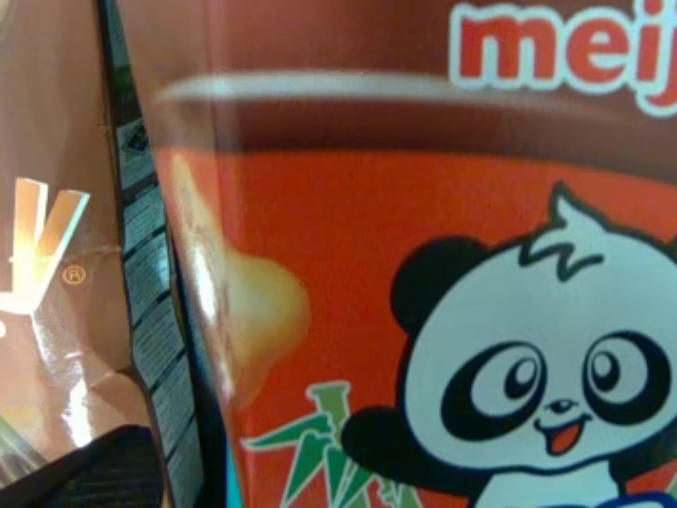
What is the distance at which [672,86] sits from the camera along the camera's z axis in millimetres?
45

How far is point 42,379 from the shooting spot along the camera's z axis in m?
0.13

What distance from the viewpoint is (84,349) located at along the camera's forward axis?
0.12m

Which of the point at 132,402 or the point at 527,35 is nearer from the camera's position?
the point at 527,35

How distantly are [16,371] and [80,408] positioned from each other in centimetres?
1.3

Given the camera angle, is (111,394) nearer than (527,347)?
No

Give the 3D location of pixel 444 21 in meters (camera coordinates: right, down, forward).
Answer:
(0.008, -0.017, 0.044)

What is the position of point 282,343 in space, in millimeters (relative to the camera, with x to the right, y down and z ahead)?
(-4, 7, 53)

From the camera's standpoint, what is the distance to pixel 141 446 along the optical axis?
0.10 metres

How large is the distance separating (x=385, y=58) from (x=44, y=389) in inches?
4.25

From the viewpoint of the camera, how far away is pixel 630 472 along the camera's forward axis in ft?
0.19

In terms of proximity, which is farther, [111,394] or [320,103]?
[111,394]

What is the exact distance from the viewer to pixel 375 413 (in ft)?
0.18

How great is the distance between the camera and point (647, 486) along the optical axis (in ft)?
0.20

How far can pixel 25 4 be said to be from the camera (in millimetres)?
99

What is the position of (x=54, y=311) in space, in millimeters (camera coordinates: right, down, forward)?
(-50, 10, 120)

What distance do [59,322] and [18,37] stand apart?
50 millimetres

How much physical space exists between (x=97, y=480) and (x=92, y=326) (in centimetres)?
4.1

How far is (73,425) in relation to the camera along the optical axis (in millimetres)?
130

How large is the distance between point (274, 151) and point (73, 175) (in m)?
0.07

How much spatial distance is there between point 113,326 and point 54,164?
0.03 metres
